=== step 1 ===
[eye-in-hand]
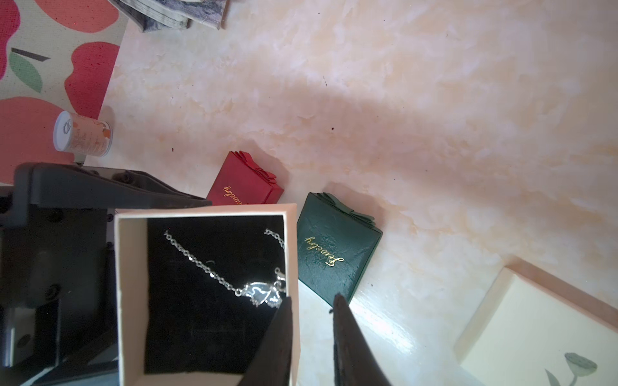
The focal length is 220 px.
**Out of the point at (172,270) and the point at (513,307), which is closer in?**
the point at (172,270)

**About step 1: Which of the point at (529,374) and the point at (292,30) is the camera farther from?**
the point at (292,30)

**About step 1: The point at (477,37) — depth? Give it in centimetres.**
21.3 centimetres

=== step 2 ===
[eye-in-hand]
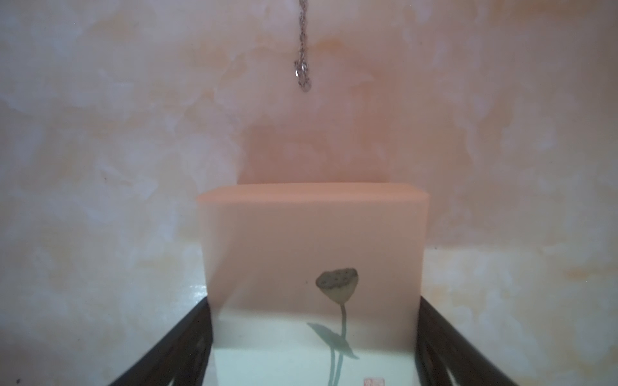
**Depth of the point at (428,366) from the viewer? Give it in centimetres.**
8.2 centimetres

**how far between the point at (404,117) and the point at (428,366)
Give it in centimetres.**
10.1 centimetres

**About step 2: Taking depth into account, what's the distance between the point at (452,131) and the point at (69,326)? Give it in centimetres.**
24.7 centimetres

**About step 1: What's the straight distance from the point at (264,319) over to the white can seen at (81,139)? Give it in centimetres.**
54.2 centimetres

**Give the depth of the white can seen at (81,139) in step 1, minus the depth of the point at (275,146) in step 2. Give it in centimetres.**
30.8 centimetres

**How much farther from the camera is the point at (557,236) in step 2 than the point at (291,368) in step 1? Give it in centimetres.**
2.9 centimetres

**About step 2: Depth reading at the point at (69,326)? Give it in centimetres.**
13.3 centimetres

